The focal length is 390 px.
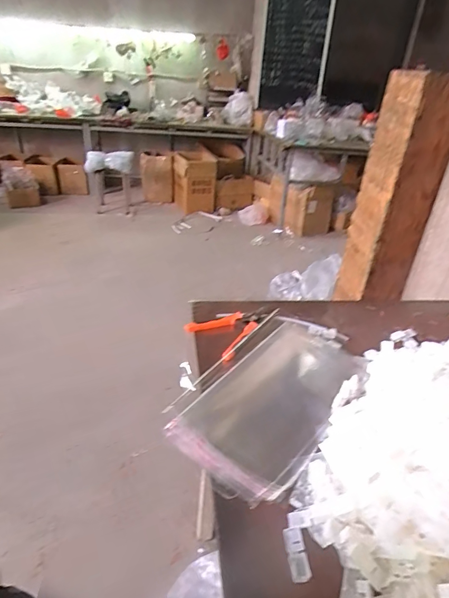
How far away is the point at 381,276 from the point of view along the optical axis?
5.041 feet

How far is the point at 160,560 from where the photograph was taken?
106.2 centimetres

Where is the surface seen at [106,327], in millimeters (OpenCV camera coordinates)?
(-621, 152, 2018)

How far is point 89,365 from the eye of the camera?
6.066 feet

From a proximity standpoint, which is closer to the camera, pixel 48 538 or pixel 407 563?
pixel 407 563

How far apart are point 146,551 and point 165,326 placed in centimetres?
107.2

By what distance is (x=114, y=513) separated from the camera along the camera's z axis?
3.868 feet

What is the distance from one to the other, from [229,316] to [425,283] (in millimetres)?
938

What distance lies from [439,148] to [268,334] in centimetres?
101.3

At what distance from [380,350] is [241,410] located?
0.319 metres

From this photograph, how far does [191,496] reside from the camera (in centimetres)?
120.6

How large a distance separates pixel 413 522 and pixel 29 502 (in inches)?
47.66

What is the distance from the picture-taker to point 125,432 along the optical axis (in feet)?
4.824

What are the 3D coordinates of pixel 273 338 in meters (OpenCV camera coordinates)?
(0.096, 0.077, 0.756)

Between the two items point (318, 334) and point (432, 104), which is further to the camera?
point (432, 104)

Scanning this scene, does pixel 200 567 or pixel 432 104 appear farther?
pixel 432 104

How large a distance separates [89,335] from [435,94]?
1.733 metres

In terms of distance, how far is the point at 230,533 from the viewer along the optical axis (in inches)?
19.40

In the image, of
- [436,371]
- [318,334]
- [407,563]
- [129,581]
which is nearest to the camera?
[407,563]

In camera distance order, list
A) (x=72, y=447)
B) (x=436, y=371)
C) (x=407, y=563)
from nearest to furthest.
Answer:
(x=407, y=563) → (x=436, y=371) → (x=72, y=447)

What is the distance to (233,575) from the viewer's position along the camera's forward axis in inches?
18.18

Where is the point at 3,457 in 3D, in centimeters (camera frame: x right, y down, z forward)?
(-78.0, 56.1, 134.3)

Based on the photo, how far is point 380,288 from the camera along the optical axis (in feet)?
5.131
